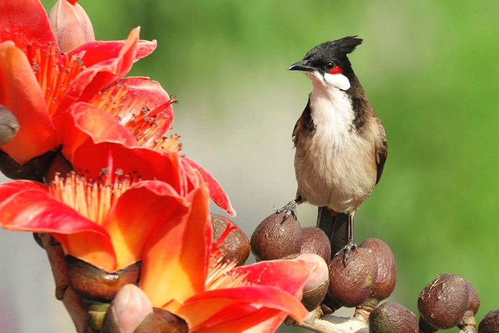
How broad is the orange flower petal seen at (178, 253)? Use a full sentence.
A gripper closing on the orange flower petal seen at (178, 253) needs an opening of about 3.8 centimeters.
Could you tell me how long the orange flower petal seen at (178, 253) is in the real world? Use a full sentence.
In the real world, the longest dimension of the orange flower petal seen at (178, 253) is about 7.7 centimeters.
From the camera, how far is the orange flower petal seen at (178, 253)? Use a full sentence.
The depth at the orange flower petal seen at (178, 253) is 57.2 centimeters.
